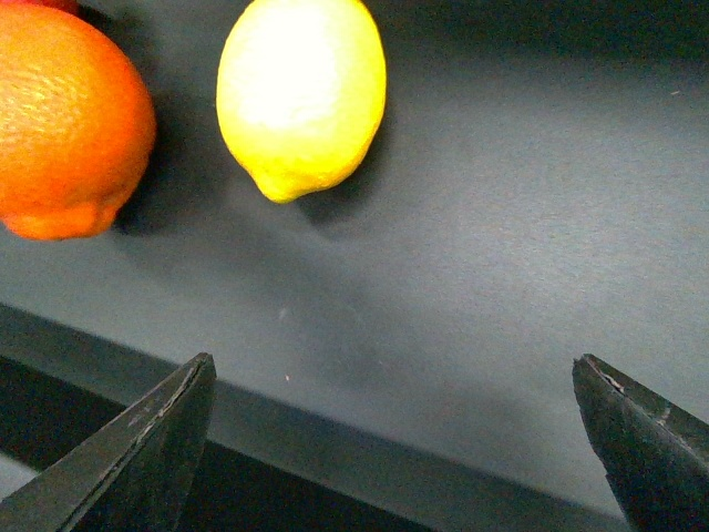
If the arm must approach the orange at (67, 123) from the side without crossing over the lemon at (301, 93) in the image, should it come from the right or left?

left

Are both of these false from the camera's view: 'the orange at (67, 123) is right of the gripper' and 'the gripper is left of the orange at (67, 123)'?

yes

